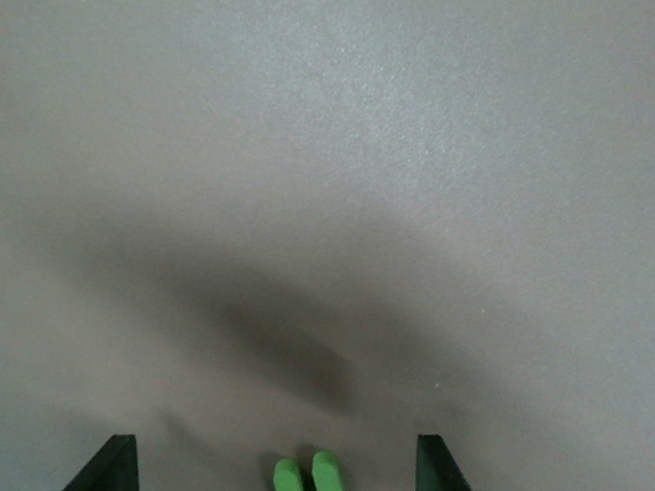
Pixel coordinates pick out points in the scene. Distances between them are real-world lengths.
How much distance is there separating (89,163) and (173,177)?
1.20 inches

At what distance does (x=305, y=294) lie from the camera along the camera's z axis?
6.65 inches

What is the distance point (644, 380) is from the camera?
0.170 metres

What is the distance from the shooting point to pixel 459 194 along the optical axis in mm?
164

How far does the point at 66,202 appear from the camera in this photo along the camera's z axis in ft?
0.547

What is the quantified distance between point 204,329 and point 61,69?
4.03 inches

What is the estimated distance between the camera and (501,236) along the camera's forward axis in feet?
0.542

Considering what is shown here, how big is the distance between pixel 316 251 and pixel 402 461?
0.278 ft

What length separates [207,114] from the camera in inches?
6.38

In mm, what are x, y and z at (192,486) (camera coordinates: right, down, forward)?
(-52, 93, 179)

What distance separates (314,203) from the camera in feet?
0.541

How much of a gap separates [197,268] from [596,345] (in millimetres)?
143

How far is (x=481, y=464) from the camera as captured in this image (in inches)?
6.90

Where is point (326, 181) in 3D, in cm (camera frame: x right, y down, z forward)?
(0.0, -2.2, 16.4)

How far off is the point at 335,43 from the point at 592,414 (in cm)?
15.7

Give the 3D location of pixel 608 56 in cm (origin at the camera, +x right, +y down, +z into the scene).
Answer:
(9.0, -6.0, 15.8)

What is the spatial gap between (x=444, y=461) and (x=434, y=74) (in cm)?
11.8

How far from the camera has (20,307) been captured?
0.172 meters
